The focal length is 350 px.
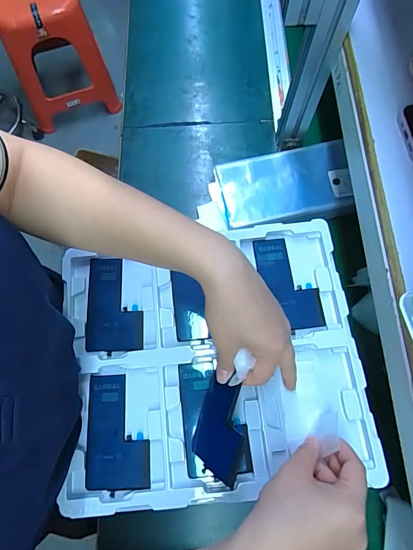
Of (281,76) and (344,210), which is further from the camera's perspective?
(281,76)

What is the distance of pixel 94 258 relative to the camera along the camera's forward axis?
424mm

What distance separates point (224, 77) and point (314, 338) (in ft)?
1.879

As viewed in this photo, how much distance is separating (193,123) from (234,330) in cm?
50.3

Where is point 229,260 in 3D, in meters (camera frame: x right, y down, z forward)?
(0.018, -0.012, 0.282)

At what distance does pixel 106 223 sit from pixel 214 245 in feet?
0.312

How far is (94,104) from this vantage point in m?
1.406

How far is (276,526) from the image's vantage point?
279mm

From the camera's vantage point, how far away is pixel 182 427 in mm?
372

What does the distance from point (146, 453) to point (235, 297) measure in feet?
0.669

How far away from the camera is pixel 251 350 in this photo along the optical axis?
31.1cm

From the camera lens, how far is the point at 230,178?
584mm

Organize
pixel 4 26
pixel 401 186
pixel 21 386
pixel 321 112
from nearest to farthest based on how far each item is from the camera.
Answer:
pixel 21 386 → pixel 401 186 → pixel 321 112 → pixel 4 26

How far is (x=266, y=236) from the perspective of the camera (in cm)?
42.3

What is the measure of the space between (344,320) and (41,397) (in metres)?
0.308

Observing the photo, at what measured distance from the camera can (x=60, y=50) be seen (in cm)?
146.5

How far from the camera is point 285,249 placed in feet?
1.374

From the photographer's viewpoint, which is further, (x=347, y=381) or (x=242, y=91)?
(x=242, y=91)

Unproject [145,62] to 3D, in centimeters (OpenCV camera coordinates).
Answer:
(-13.4, -47.0, 74.7)

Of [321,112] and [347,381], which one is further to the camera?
[321,112]

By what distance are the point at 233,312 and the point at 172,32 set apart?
2.425 ft

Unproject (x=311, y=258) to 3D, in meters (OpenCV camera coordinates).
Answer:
(0.123, -0.019, 0.414)

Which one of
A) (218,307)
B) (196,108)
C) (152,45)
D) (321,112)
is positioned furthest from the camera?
(152,45)
